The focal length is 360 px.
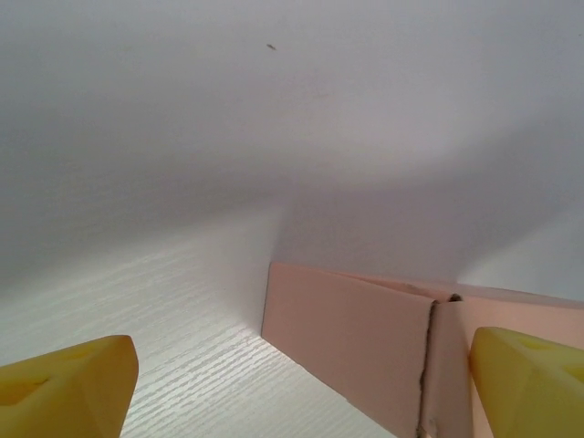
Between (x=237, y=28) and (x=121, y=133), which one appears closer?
(x=121, y=133)

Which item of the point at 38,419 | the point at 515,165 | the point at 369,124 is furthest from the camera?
the point at 515,165

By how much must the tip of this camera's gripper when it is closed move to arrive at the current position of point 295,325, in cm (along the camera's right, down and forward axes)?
(0.1, 1.0, 5.8)

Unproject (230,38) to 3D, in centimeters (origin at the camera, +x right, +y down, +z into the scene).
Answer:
(-2.8, -8.7, 17.1)

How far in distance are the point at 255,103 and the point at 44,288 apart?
4.77 inches

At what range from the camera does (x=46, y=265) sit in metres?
0.135

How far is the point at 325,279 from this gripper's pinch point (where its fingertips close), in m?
0.047

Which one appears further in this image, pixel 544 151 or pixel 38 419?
pixel 544 151

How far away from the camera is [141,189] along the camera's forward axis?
0.152 meters

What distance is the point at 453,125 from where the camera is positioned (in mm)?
255

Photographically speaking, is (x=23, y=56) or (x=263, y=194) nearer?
(x=23, y=56)

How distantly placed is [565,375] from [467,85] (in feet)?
0.818

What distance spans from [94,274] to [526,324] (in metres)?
0.157

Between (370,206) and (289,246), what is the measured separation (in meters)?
0.061

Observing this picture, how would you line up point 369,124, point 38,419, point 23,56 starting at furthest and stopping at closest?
point 369,124, point 23,56, point 38,419

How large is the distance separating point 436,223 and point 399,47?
0.118 m

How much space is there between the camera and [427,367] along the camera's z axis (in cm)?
9.1

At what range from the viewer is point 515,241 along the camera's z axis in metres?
0.297

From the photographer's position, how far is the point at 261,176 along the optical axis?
0.180m

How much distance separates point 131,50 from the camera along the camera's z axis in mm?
149

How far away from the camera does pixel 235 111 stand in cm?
17.3

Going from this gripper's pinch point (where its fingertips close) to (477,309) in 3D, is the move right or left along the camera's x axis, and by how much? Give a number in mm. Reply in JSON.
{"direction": "right", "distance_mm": 50}

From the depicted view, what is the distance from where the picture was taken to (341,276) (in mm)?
128

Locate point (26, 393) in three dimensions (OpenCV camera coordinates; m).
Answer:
(-0.054, 0.036, 0.073)

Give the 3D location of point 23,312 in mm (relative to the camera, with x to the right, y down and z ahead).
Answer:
(-99, 35, 131)

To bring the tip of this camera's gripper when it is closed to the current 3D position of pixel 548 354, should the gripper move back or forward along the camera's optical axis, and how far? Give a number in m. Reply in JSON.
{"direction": "back", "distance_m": 0.020}

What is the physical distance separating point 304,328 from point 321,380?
2.2 centimetres
